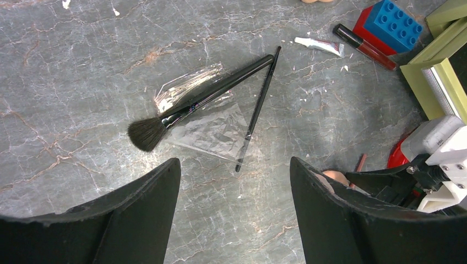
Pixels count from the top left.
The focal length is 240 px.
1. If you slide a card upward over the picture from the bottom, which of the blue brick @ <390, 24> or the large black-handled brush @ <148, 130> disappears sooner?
The large black-handled brush.
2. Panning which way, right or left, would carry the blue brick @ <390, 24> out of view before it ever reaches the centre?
Left.
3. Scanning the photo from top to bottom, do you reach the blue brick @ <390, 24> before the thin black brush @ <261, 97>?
Yes.
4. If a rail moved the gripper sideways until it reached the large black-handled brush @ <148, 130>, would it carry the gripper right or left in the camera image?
Left.
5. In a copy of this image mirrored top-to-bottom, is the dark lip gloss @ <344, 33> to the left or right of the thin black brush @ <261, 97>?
Right.
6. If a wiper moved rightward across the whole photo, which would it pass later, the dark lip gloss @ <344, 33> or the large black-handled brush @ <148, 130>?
The dark lip gloss.
